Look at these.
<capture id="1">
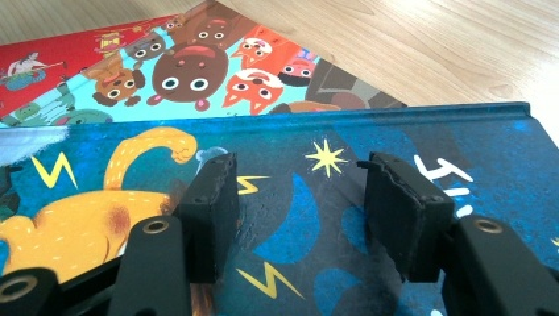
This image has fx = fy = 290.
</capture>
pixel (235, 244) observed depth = 0.10m
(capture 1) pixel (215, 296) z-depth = 0.09m
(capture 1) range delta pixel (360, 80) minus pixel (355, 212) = 0.05m
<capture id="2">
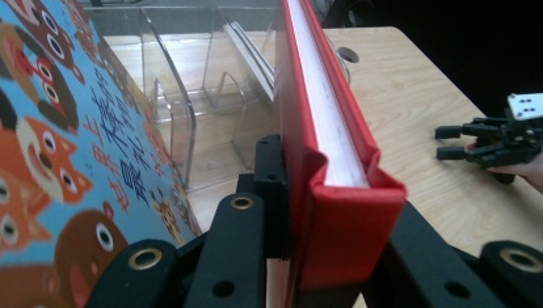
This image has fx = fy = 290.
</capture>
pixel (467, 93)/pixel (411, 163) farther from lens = pixel (467, 93)
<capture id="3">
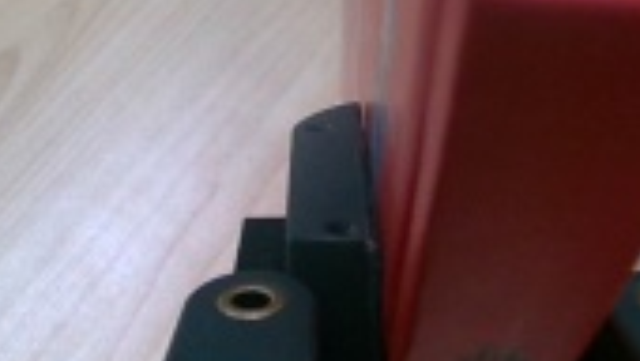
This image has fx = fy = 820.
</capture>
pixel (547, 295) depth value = 0.06m
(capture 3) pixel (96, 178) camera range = 0.30m
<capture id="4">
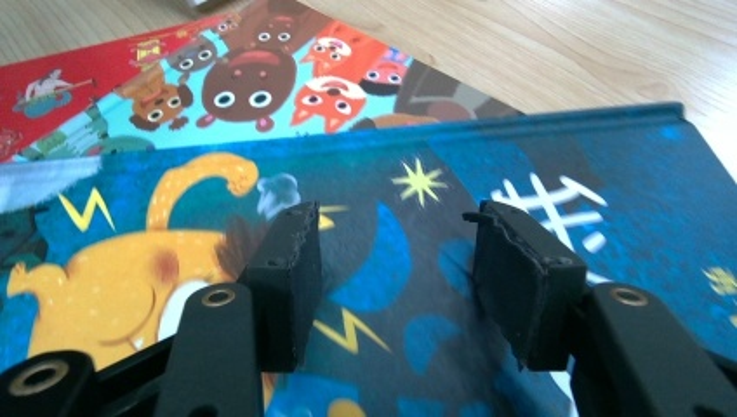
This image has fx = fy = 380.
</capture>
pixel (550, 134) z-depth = 0.13m
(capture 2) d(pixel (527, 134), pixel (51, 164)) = 0.55m
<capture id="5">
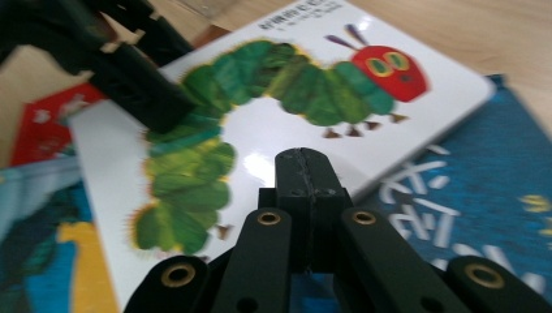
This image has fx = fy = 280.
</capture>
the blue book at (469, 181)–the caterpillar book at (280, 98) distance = 0.09m
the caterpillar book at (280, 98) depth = 0.14m
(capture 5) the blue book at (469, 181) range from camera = 0.12m
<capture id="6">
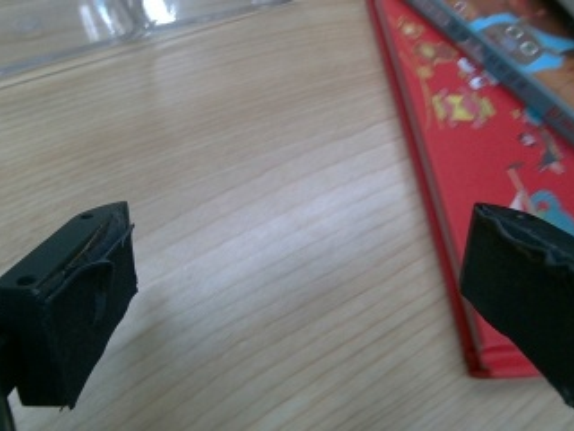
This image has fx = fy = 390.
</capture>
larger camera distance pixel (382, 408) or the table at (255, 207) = the table at (255, 207)
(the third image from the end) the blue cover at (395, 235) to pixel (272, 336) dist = 0.06m
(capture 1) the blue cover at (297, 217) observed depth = 0.11m
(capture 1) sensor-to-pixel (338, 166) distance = 0.12m
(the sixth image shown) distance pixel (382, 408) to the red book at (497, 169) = 0.09m
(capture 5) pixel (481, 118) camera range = 0.13m
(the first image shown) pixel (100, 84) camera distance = 0.16m
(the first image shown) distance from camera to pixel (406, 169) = 0.08m
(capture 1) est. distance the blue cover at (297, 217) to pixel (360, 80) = 0.09m
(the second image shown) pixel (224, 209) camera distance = 0.07m
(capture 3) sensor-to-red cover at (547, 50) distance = 0.04m
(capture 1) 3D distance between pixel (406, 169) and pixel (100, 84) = 0.16m
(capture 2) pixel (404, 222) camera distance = 0.07m
